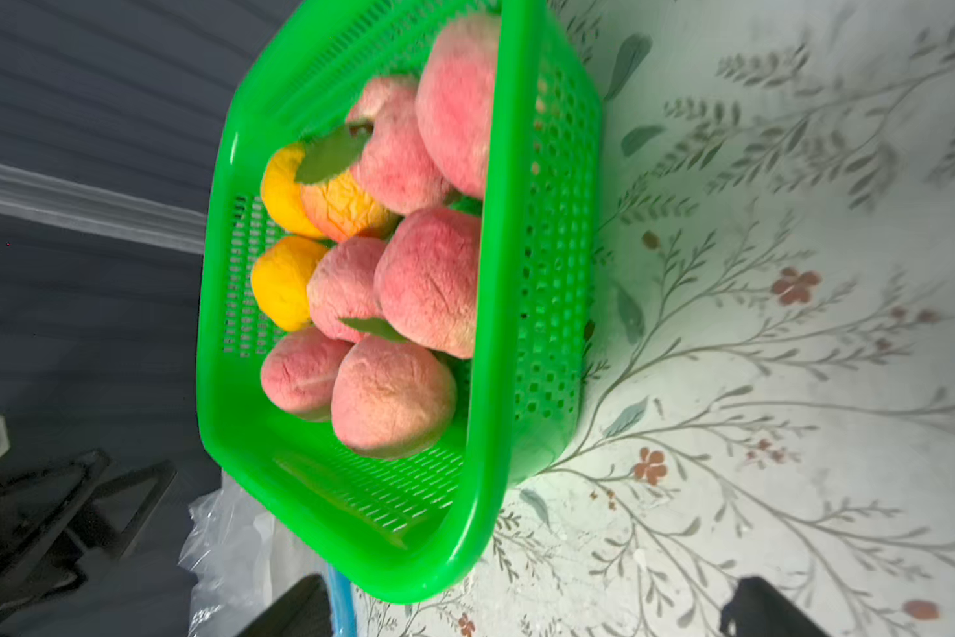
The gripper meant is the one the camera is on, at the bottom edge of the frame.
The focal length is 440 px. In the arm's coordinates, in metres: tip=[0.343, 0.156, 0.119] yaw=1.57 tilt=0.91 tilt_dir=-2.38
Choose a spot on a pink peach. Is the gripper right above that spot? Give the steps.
Pink peach: pixel (394, 399)
Going straight down, the gripper lands at: (720, 519)
Offset right in the picture ≈ -0.133 m
Offset up in the picture ≈ 0.045 m
Picture right, in the arm's axes = (cos(yaw), sin(yaw)) = (cos(1.57), sin(1.57)) = (0.001, 1.000)
Picture up, in the arm's axes = (-sin(yaw), cos(yaw)) = (-1.000, 0.001)
Move = offset right × picture right + offset up × picture up = -0.133 × (0.001, 1.000) + 0.045 × (-1.000, 0.001) = (-0.045, -0.133) m
Target = tip + move = (0.343, 0.156) + (-0.045, -0.133) = (0.298, 0.023) m
Distance to move = √((-0.045)² + (-0.133)²) = 0.140 m
Lined up (within 0.02 m)? 0.140 ≥ 0.02, so no
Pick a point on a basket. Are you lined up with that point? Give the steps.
Basket: pixel (398, 521)
Going straight down, the gripper lands at: (720, 519)
Offset right in the picture ≈ -0.114 m
Offset up in the picture ≈ -0.006 m
Picture right, in the arm's axes = (cos(yaw), sin(yaw)) = (cos(1.57), sin(1.57)) = (0.001, 1.000)
Picture up, in the arm's axes = (-sin(yaw), cos(yaw)) = (-1.000, 0.001)
Move = offset right × picture right + offset up × picture up = -0.114 × (0.001, 1.000) + (-0.006) × (-1.000, 0.001) = (0.006, -0.114) m
Target = tip + move = (0.343, 0.156) + (0.006, -0.114) = (0.349, 0.042) m
Distance to move = √(0.006² + (-0.114)²) = 0.114 m
Lined up (within 0.02 m)? 0.114 ≥ 0.02, so no
